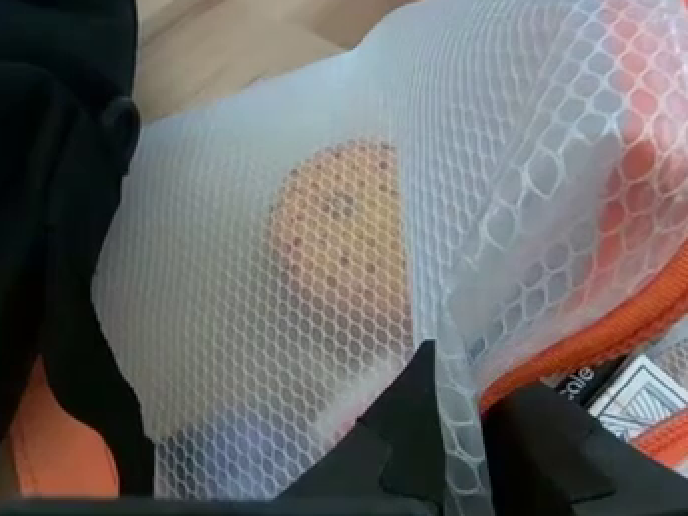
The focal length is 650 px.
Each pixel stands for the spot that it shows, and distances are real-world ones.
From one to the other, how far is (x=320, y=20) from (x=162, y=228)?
13.7cm

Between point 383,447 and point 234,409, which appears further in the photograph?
point 234,409

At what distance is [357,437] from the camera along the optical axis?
0.071 meters

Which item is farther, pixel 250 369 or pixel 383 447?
pixel 250 369

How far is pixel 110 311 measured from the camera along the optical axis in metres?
0.198

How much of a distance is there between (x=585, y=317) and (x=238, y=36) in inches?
9.23

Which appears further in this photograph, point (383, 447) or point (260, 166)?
point (260, 166)

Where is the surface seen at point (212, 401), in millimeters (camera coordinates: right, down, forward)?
(-36, 40, 181)

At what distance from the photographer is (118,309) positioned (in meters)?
0.198

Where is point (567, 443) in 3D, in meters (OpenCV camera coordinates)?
(0.024, 0.020, 0.068)

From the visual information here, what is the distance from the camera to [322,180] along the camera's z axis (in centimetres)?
21.2

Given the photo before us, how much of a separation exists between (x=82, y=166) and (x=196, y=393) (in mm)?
68

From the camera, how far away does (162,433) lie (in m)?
0.178

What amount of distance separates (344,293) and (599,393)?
8.3 centimetres

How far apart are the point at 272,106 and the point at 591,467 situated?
0.204m

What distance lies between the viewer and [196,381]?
185 millimetres

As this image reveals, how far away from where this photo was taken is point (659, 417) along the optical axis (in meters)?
0.188

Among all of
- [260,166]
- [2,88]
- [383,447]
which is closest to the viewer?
[383,447]

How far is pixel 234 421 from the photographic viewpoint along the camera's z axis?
17.8 centimetres

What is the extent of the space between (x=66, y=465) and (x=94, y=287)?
2.05 inches

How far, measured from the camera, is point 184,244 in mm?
201

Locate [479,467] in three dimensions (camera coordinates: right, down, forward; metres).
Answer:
(0.016, 0.024, 0.074)

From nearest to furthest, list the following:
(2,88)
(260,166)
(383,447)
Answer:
1. (383,447)
2. (2,88)
3. (260,166)
